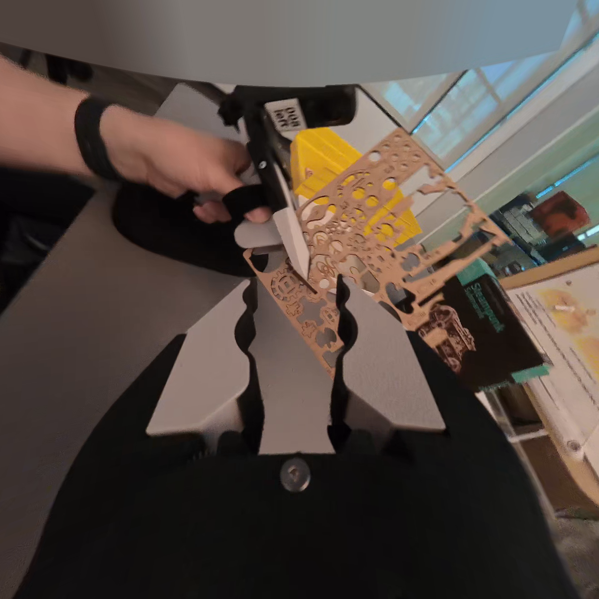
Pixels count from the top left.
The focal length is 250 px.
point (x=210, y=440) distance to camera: 6.4 centimetres
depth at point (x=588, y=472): 30.7 centimetres
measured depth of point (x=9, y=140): 20.5 centimetres
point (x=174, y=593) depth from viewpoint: 3.7 centimetres
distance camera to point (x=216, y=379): 7.5 centimetres
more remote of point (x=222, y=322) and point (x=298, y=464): Point (x=222, y=322)
